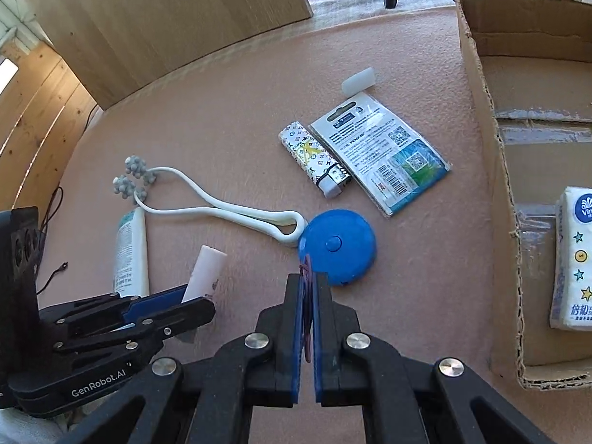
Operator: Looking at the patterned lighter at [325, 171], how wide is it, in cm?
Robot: about 2.3 centimetres
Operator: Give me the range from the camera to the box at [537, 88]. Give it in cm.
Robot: about 17.3 centimetres
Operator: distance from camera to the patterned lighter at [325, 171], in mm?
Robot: about 214 millimetres
